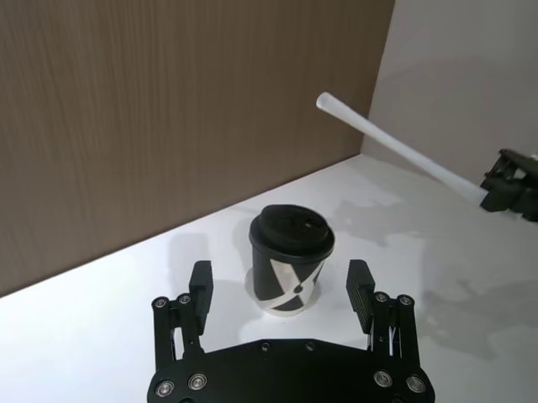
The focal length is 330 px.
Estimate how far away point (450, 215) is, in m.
0.572
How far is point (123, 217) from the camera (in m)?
0.417
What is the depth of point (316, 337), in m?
0.334
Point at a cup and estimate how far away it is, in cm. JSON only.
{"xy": [292, 239], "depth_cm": 31.0}
